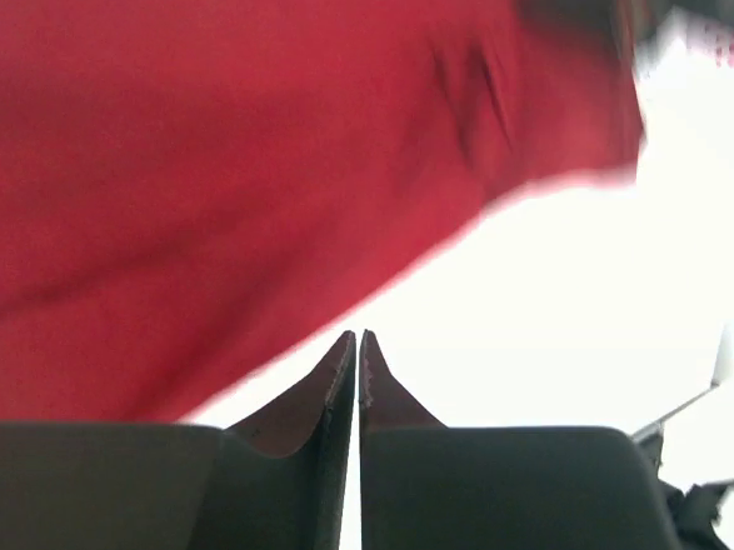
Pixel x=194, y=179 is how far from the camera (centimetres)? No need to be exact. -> 23 centimetres
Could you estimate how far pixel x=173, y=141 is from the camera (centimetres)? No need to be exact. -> 22 centimetres
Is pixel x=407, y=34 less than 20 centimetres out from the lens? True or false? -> false
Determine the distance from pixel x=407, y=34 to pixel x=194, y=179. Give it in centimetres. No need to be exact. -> 15 centimetres
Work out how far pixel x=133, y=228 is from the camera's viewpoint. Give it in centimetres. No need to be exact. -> 22 centimetres
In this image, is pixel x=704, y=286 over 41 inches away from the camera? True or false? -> false
